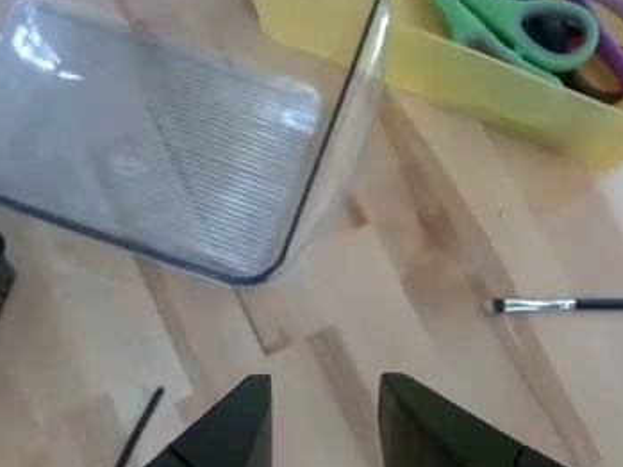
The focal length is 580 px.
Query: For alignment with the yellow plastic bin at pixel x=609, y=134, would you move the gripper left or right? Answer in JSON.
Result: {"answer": "right"}
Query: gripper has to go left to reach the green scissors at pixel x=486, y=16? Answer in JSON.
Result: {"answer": false}
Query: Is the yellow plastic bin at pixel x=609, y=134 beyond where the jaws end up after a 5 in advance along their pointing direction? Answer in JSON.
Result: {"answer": true}
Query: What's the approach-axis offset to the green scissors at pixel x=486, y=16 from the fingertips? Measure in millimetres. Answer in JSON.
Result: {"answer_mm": 279}
